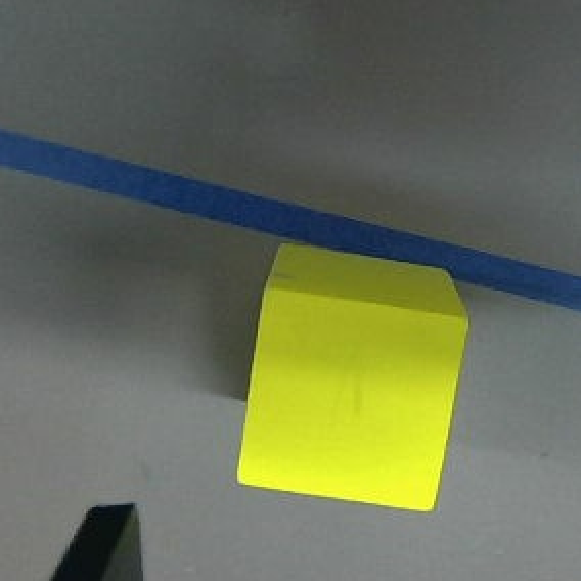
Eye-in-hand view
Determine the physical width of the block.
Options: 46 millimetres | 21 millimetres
46 millimetres
